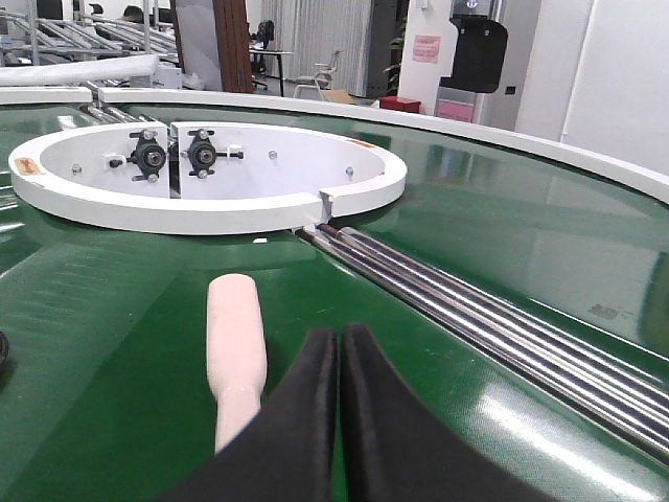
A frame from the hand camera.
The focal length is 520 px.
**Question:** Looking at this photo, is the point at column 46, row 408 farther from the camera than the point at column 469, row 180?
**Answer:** Nope

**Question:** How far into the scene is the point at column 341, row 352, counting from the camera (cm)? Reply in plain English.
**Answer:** The point at column 341, row 352 sits 10.5 cm from the camera.

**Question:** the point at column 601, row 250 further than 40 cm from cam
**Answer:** Yep

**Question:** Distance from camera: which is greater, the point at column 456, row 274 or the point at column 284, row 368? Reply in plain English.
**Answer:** Comparing the point at column 284, row 368 and the point at column 456, row 274, the more distant object is the point at column 456, row 274.

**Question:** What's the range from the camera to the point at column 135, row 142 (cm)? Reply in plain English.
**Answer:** Looking through the camera, the point at column 135, row 142 is about 103.5 cm away.

